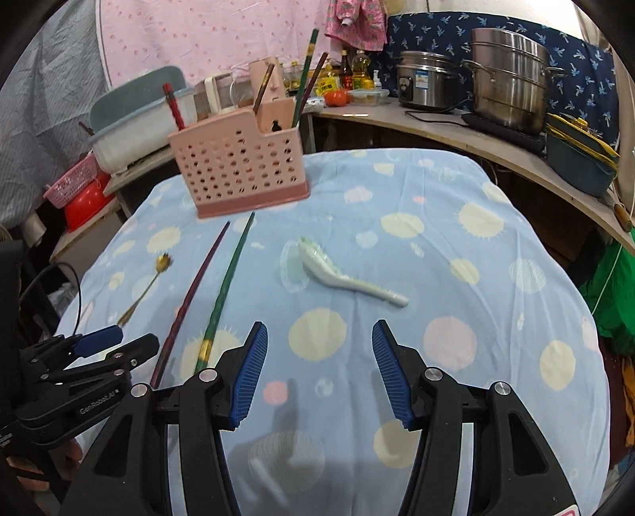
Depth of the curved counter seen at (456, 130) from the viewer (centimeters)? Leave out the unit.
53.7
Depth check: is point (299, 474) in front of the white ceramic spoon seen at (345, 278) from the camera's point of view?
Yep
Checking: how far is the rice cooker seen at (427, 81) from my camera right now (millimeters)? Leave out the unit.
651
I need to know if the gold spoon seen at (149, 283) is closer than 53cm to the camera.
Yep
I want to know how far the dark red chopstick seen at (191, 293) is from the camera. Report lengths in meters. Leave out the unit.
0.238
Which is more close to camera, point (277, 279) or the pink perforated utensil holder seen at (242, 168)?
point (277, 279)
